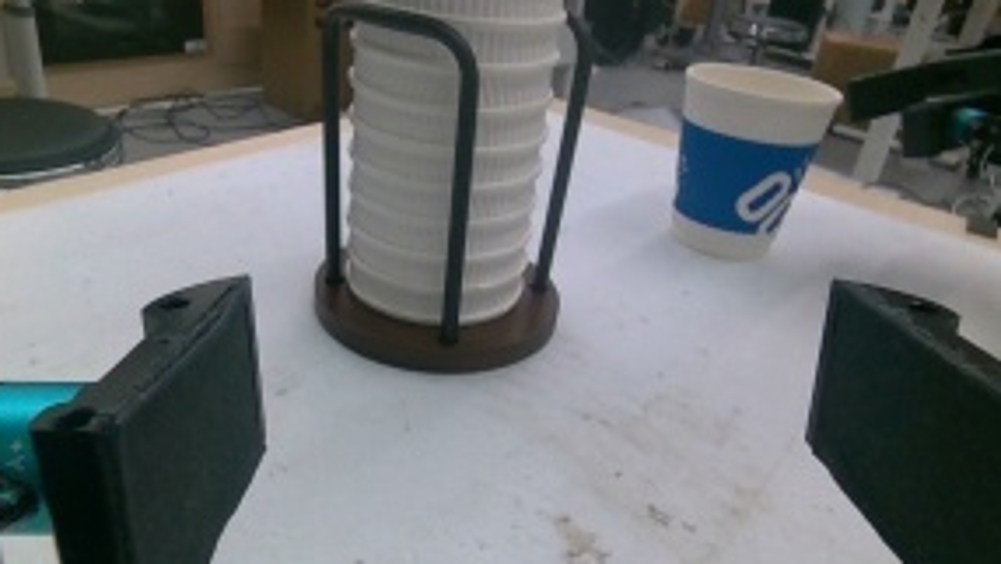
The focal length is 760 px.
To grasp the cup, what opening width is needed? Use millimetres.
62mm
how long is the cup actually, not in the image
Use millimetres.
104mm
